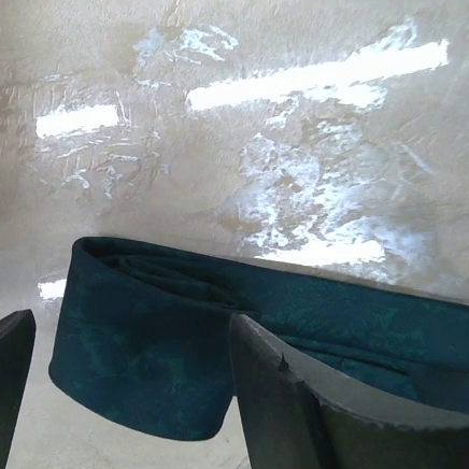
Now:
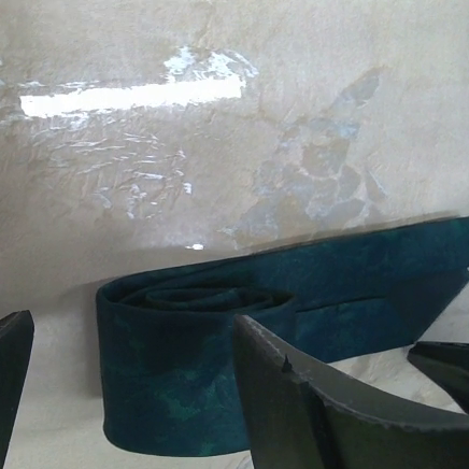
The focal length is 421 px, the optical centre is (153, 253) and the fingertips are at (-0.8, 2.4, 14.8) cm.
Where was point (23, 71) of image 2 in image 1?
[8, 71]
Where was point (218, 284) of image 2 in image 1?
[191, 274]
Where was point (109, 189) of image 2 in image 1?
[87, 171]
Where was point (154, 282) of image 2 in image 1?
[132, 252]
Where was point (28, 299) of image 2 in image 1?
[23, 266]
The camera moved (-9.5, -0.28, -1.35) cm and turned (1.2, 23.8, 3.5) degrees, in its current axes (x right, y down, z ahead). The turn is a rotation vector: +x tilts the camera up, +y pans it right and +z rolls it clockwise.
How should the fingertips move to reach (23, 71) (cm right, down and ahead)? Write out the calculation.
Same point in image 1: (8, 71)
Lens distortion: small
Corrected for the turn = (8, 71) rotated by (-1.2, -23.8, -3.5) degrees = (-249, 48)
Shift in x = -249 - 23 = -272 px
Pixels from centre = -249 - 153 = -402 px
Depth = (focal length * move right - pixels from centre * move ahead) / shift = (421 * (-9.5) - (-402) * (-1.35)) / (-272) = (-3999.5 - 542.7) / (-272) = -4542.2 / (-272) = 16.7 cm
Right of the camera = (x - centre x) * depth / focal length = (23 - 153) * 16.7 / 421 = -5.2 cm
Down from the camera = (y - centre y) * depth / focal length = (71 - 253) * 16.7 / 421 = -7.2 cm
Offset = (right, down, depth) - fingertips = (-5.2, -7.2, 16.7) - (-0.8, 2.4, 14.8) = (-4.4, -9.6, 1.9) cm
Would the fingertips close on that exact spot? no
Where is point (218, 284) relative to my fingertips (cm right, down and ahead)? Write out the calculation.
Same point in image 1: (191, 274)
Lens distortion: small
Corrected for the turn = (191, 274) rotated by (-1.2, -23.8, -3.5) degrees = (13, 287)
Shift in x = 13 - 218 = -205 px
Pixels from centre = 13 - 153 = -140 px
Depth = (focal length * move right - pixels from centre * move ahead) / shift = (421 * (-9.5) - (-140) * (-1.35)) / (-205) = (-3999.5 - 189) / (-205) = -4188.5 / (-205) = 20.4 cm
Right of the camera = (x - centre x) * depth / focal length = (218 - 153) * 20.4 / 421 = 3.1 cm
Down from the camera = (y - centre y) * depth / focal length = (284 - 253) * 20.4 / 421 = 1.5 cm
Offset = (right, down, depth) - fingertips = (3.1, 1.5, 20.4) - (-0.8, 2.4, 14.8) = (3.9, -0.9, 5.6) cm
Would the fingertips close on that exact spot? no
